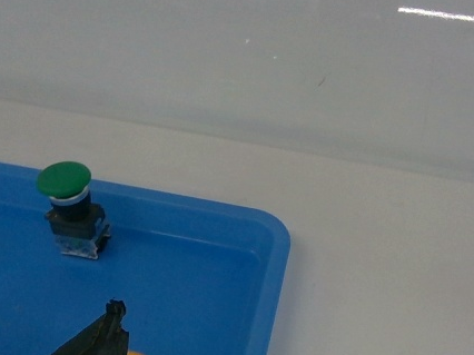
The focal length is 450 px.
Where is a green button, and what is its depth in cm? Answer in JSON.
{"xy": [61, 180], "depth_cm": 31.6}
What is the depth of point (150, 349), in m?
0.31
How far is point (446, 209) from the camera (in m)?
0.44
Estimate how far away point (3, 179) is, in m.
0.39
